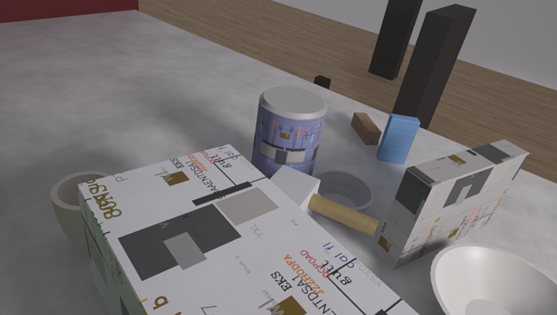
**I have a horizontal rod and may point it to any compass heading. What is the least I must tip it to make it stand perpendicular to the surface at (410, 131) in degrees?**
0 degrees.

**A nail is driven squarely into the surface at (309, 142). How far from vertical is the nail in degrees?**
90 degrees.

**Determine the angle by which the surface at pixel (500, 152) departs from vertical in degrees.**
90 degrees.

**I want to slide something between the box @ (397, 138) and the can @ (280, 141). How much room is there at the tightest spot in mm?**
123 mm.

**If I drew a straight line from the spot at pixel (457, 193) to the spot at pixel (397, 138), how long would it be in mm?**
178 mm.

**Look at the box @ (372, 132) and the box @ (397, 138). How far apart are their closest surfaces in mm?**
27 mm.

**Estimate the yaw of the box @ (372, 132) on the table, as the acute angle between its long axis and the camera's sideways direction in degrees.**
78 degrees.

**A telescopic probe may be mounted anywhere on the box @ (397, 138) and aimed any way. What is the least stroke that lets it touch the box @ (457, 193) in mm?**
104 mm.

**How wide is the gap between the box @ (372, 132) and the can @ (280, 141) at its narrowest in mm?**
137 mm.

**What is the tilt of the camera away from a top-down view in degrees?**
57 degrees.

